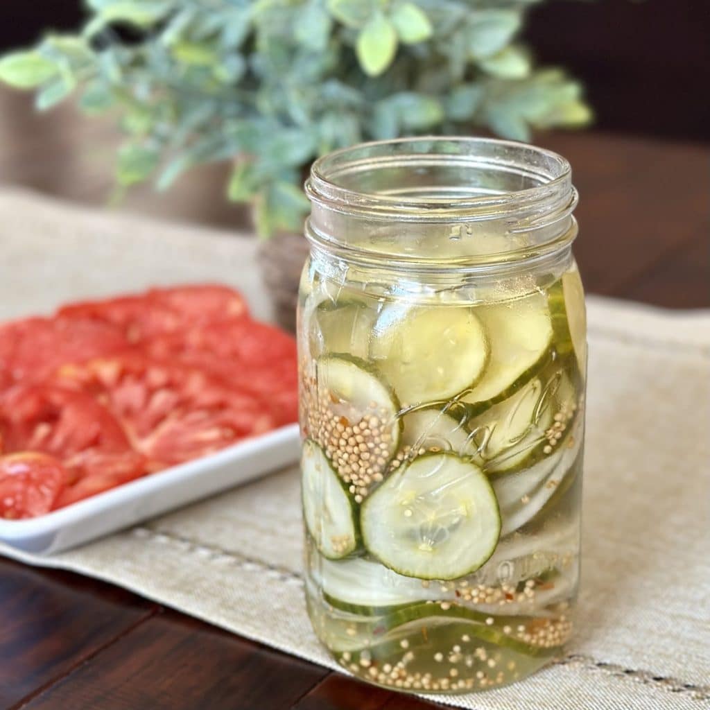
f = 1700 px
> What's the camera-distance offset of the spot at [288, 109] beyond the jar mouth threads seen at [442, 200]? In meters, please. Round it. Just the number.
0.28
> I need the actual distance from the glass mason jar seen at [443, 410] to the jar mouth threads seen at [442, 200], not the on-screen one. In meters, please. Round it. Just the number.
0.07
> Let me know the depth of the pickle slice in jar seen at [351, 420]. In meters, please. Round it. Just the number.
0.55
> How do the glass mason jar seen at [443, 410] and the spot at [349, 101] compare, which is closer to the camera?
glass mason jar seen at [443, 410]
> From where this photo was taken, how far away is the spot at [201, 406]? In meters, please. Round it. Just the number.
0.71
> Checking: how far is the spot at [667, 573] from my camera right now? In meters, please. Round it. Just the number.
0.64
